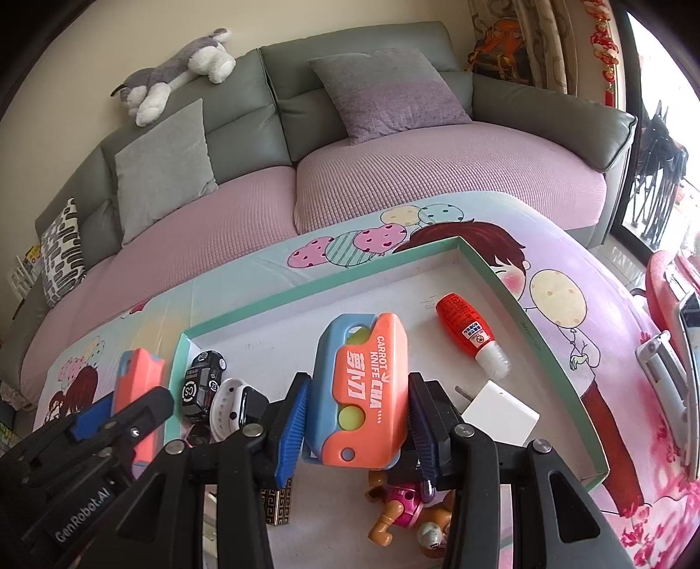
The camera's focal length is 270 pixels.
Could you estimate how far point (449, 298) is from the camera? [meters] No need to be exact.
Answer:
about 0.20 metres
Please compute the straight-line distance between point (412, 109) and point (331, 500). [meters] No need to be exact.
Answer:
about 0.86 metres
Which of these two is further from the camera: point (524, 388), point (395, 260)?
Answer:
point (395, 260)
Which has the lower depth value, point (412, 109) or point (435, 305)?
Answer:
point (435, 305)
Nearer to camera: point (421, 403), or point (331, 500)?
Answer:
point (421, 403)
